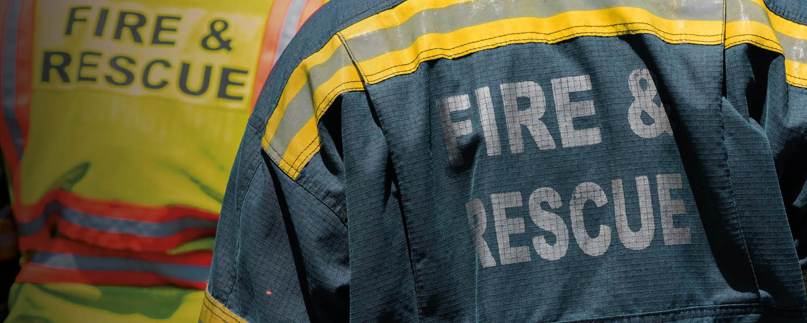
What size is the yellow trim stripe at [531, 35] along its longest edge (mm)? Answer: 377
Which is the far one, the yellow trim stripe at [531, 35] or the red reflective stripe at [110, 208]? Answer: red reflective stripe
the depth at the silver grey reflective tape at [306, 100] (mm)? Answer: 1051
